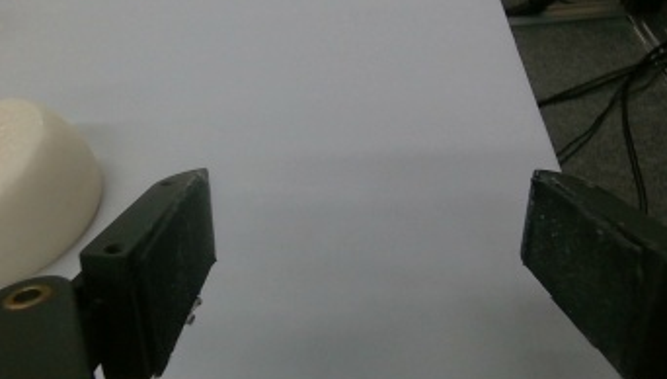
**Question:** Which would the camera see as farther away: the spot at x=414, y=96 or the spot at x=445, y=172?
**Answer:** The spot at x=414, y=96

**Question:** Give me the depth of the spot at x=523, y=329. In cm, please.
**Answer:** 11.6 cm

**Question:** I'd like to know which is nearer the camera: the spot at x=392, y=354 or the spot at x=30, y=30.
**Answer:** The spot at x=392, y=354

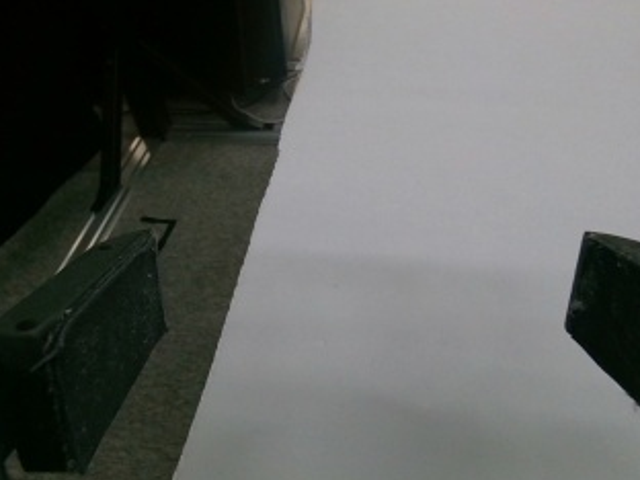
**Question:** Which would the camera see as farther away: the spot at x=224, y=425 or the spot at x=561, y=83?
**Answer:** The spot at x=561, y=83

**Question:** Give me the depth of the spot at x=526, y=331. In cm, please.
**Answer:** 16.1 cm

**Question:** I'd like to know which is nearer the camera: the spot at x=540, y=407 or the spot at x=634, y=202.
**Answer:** The spot at x=540, y=407

